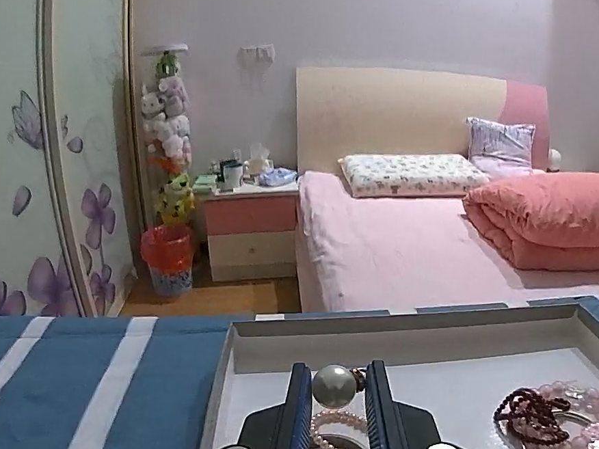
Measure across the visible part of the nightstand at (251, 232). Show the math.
Real span ≈ 46.5 cm
Endpoints: (248, 184), (255, 278)
Apparent span = √((255 − 248)² + (278 − 184)²) = 94 px
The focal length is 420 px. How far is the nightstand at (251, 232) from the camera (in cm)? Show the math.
Depth = focal length × real span ÷ apparent span = 420 × 46.5 ÷ 94 = 207.8 cm
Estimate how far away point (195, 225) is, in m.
2.058
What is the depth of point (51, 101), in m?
1.111
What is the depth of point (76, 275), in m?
1.385
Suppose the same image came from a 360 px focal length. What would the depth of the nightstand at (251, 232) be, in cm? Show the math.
Depth = focal length × real span ÷ apparent span = 360 × 46.5 ÷ 94 = 178.1 cm
